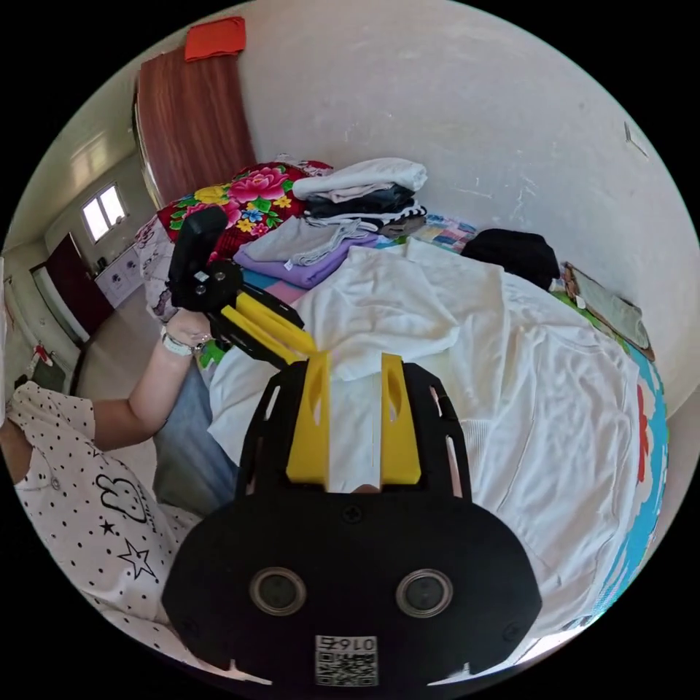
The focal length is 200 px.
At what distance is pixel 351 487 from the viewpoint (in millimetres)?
199

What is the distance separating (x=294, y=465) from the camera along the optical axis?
0.061 m

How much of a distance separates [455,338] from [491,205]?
776mm

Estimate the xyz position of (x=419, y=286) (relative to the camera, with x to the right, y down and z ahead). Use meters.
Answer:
(0.122, -0.124, 0.348)

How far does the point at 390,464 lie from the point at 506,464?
0.235m

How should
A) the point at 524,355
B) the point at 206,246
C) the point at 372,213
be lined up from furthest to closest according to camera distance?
1. the point at 372,213
2. the point at 524,355
3. the point at 206,246

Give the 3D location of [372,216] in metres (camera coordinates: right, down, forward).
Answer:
(0.065, -0.439, 0.559)

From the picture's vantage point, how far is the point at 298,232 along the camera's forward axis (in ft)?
1.993

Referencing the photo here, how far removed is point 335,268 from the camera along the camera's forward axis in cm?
49.7

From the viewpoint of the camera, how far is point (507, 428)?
212 millimetres

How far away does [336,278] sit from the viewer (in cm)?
42.9

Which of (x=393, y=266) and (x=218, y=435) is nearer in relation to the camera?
(x=218, y=435)

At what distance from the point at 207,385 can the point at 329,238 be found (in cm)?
46.2

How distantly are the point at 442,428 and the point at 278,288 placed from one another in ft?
1.696

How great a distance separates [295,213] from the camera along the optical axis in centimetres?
71.9

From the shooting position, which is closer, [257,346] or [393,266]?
[257,346]

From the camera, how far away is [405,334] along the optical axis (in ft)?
0.974

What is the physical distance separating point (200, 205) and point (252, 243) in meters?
0.407

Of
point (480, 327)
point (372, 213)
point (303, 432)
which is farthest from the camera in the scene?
point (372, 213)

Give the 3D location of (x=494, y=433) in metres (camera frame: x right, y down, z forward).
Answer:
(0.181, 0.099, 0.212)

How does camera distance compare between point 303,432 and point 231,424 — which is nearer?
point 303,432

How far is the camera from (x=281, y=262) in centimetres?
48.9

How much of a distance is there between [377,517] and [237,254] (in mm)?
786
